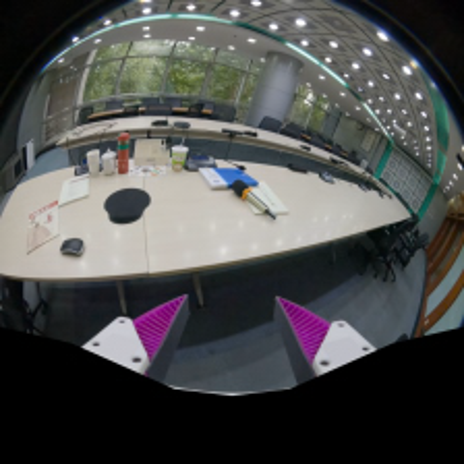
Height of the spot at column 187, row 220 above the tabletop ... 0 millimeters.
